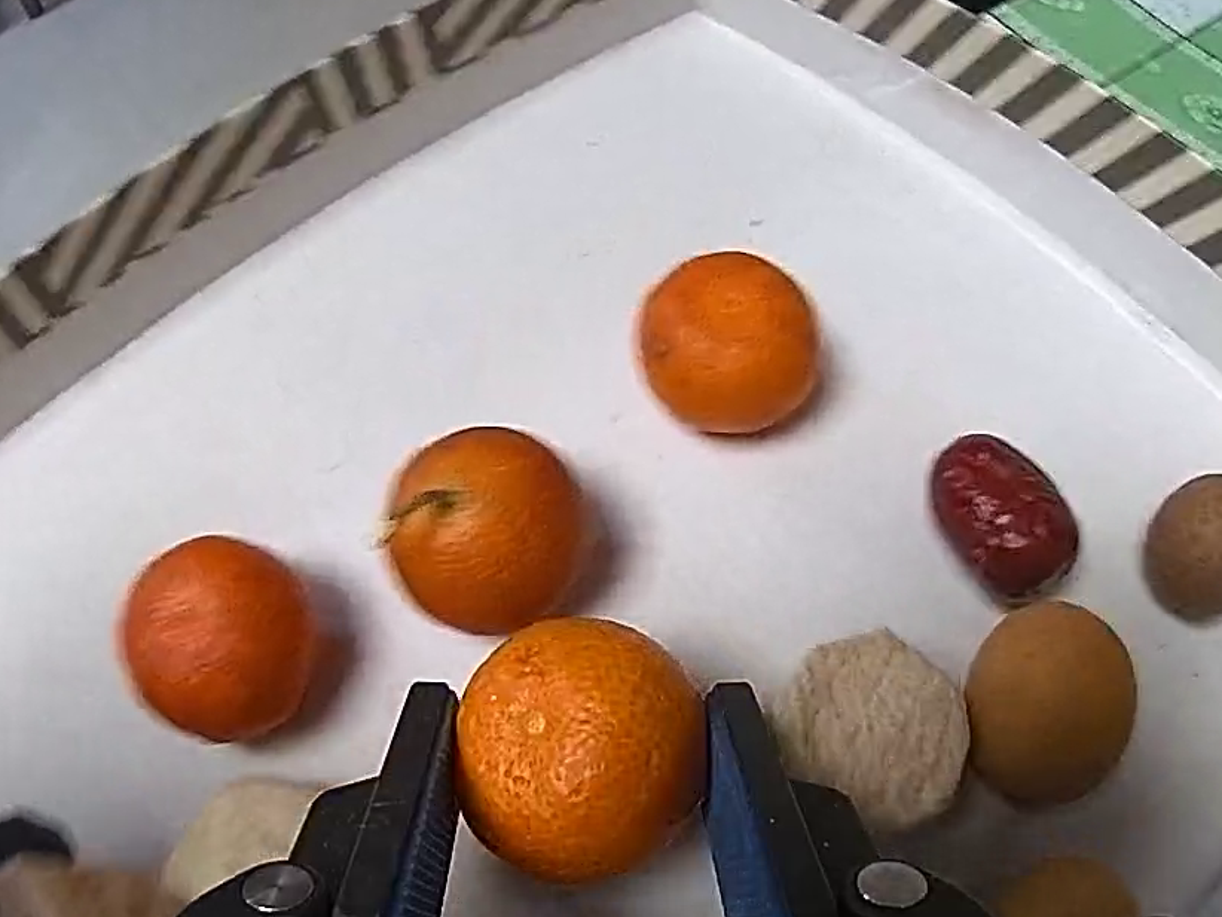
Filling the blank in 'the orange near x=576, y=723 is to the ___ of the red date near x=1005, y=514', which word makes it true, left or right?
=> left
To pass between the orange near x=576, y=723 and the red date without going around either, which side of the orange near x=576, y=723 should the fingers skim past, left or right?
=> right
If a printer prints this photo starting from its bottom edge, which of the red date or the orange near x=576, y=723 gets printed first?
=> the orange
